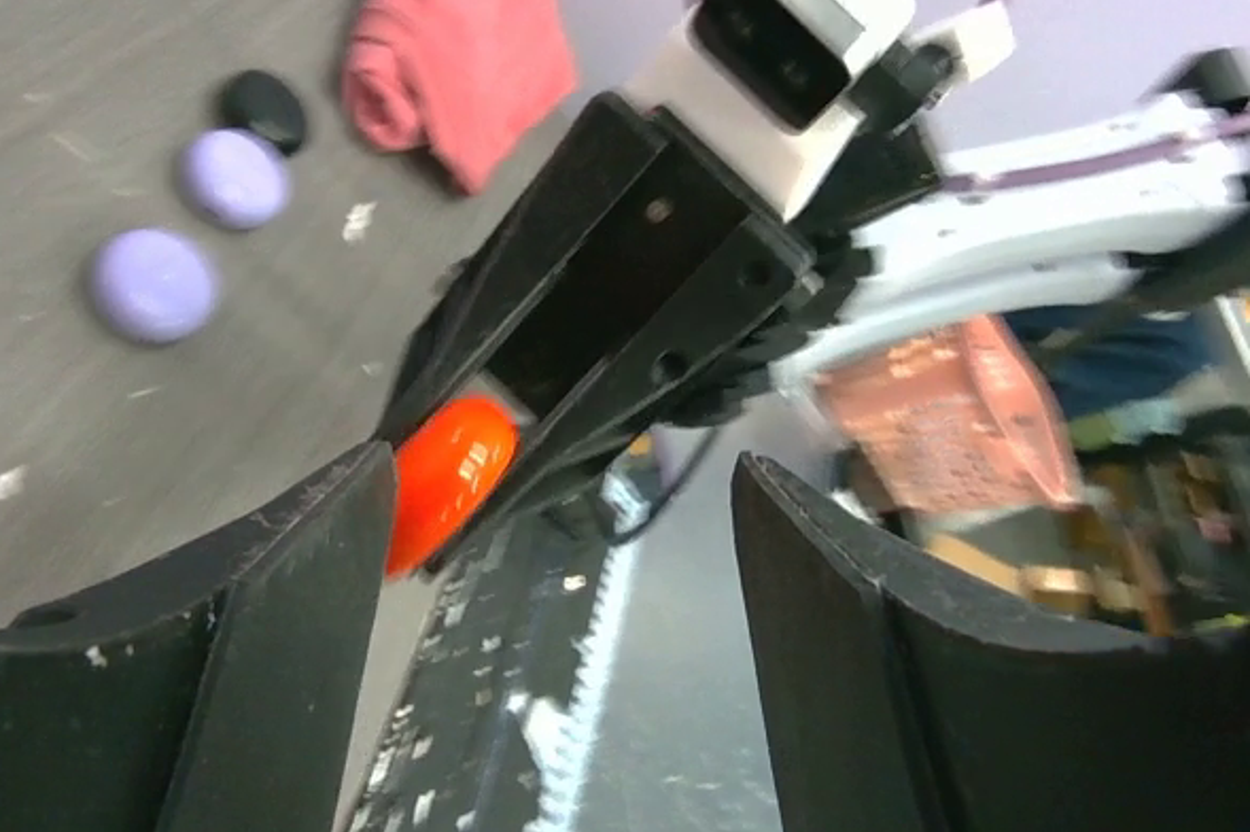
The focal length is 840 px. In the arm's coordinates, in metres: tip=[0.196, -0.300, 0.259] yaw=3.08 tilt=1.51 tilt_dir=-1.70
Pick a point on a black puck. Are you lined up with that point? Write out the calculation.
Black puck: pixel (257, 100)
Where the gripper would land if it went straight down: (57, 680)
Error right in the picture ≈ -0.006 m (measured parallel to the ground, though from here the point appears right of the landing spot)
Error up in the picture ≈ 0.282 m
Picture right, in the arm's axes = (cos(yaw), sin(yaw)) = (cos(3.08), sin(3.08)) = (-0.998, 0.062)
Picture up, in the arm's axes = (-sin(yaw), cos(yaw)) = (-0.062, -0.998)
Move = error right * picture right + error up * picture up = -0.006 * (-0.998, 0.062) + 0.282 * (-0.062, -0.998) = (-0.011, -0.282) m
New position = tip + move = (0.196, -0.300) + (-0.011, -0.282) = (0.185, -0.582) m
Distance to move = sqrt((-0.011)^2 + (-0.282)^2) = 0.282 m
Lined up (within 0.02 m)? 0.282 >= 0.02, so no
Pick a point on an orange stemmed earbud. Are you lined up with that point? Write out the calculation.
Orange stemmed earbud: pixel (450, 465)
Where the gripper would land if it went straight down: (57, 680)
Error right in the picture ≈ 0.005 m
Error up in the picture ≈ 0.015 m
Picture right, in the arm's axes = (cos(yaw), sin(yaw)) = (cos(3.08), sin(3.08)) = (-0.998, 0.062)
Picture up, in the arm's axes = (-sin(yaw), cos(yaw)) = (-0.062, -0.998)
Move = error right * picture right + error up * picture up = 0.005 * (-0.998, 0.062) + 0.015 * (-0.062, -0.998) = (-0.006, -0.015) m
New position = tip + move = (0.196, -0.300) + (-0.006, -0.015) = (0.190, -0.315) m
Distance to move = sqrt((-0.006)^2 + (-0.015)^2) = 0.016 m
Lined up (within 0.02 m)? 0.016 < 0.02, so yes
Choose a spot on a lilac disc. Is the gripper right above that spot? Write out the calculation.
Lilac disc: pixel (153, 285)
Where the gripper would land if it went straight down: (57, 680)
Error right in the picture ≈ -0.021 m (measured parallel to the ground, though from here the point appears right of the landing spot)
Error up in the picture ≈ 0.151 m
Picture right, in the arm's axes = (cos(yaw), sin(yaw)) = (cos(3.08), sin(3.08)) = (-0.998, 0.062)
Picture up, in the arm's axes = (-sin(yaw), cos(yaw)) = (-0.062, -0.998)
Move = error right * picture right + error up * picture up = -0.021 * (-0.998, 0.062) + 0.151 * (-0.062, -0.998) = (0.012, -0.152) m
New position = tip + move = (0.196, -0.300) + (0.012, -0.152) = (0.208, -0.452) m
Distance to move = sqrt(0.012^2 + (-0.152)^2) = 0.152 m
Lined up (within 0.02 m)? 0.152 >= 0.02, so no
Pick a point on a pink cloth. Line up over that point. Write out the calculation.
Pink cloth: pixel (459, 62)
Where the gripper would land if it went straight down: (57, 680)
Error right in the picture ≈ 0.094 m
Error up in the picture ≈ 0.389 m
Picture right, in the arm's axes = (cos(yaw), sin(yaw)) = (cos(3.08), sin(3.08)) = (-0.998, 0.062)
Picture up, in the arm's axes = (-sin(yaw), cos(yaw)) = (-0.062, -0.998)
Move = error right * picture right + error up * picture up = 0.094 * (-0.998, 0.062) + 0.389 * (-0.062, -0.998) = (-0.118, -0.382) m
New position = tip + move = (0.196, -0.300) + (-0.118, -0.382) = (0.078, -0.682) m
Distance to move = sqrt((-0.118)^2 + (-0.382)^2) = 0.400 m
Lined up to begin with (within 0.02 m)? 0.400 >= 0.02, so no
